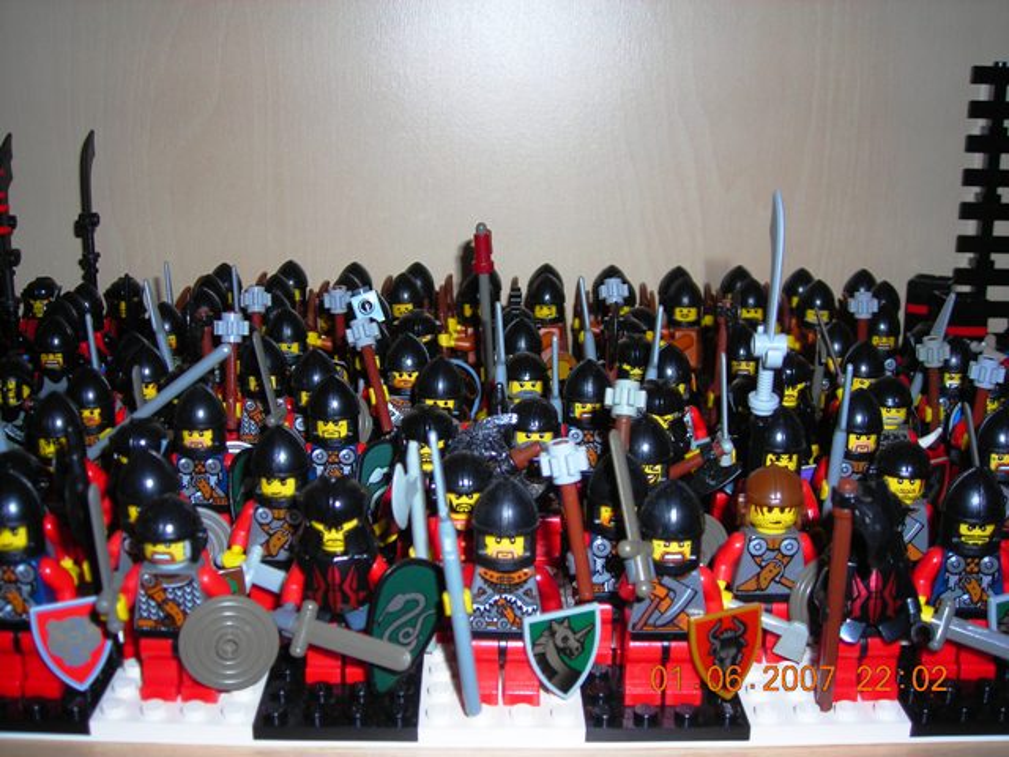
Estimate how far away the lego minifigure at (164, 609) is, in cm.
23.4
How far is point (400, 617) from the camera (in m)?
0.232
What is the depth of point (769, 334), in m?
0.287
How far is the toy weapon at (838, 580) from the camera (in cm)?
23.4
